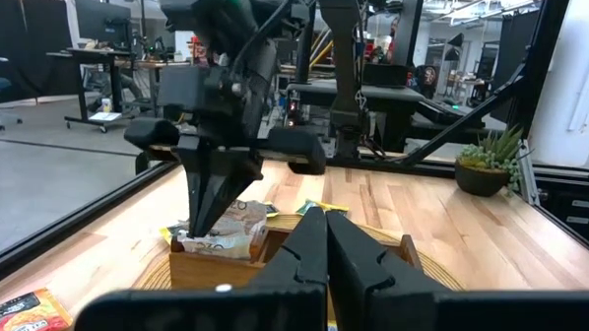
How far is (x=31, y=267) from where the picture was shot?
0.394 m

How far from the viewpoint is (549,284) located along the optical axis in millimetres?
434

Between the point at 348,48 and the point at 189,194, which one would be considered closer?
the point at 189,194

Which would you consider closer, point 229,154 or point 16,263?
point 229,154

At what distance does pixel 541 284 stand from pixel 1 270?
690 millimetres

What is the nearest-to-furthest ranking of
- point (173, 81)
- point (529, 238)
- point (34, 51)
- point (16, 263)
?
1. point (173, 81)
2. point (16, 263)
3. point (529, 238)
4. point (34, 51)

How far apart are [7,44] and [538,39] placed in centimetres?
492.5

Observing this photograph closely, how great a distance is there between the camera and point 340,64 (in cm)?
64.0

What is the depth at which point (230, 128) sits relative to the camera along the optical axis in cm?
27.2

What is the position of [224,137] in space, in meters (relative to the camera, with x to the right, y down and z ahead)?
(-0.060, -0.024, 0.273)

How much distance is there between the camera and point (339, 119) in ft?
2.417

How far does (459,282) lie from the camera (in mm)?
426

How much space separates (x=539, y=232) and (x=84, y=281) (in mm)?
716

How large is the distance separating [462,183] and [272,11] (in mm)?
632

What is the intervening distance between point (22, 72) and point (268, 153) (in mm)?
4908

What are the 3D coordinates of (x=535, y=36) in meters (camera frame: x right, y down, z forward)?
(0.476, -0.254, 0.618)

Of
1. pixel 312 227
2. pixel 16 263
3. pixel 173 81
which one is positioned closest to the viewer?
pixel 312 227

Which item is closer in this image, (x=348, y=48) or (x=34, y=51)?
(x=348, y=48)

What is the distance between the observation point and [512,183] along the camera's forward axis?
72.6 cm

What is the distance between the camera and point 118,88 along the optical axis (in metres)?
3.841

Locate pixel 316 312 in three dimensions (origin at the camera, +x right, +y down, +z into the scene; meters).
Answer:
(0.003, 0.017, 0.036)

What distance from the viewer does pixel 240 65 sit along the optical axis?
266 mm

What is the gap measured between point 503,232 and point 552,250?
0.071 metres
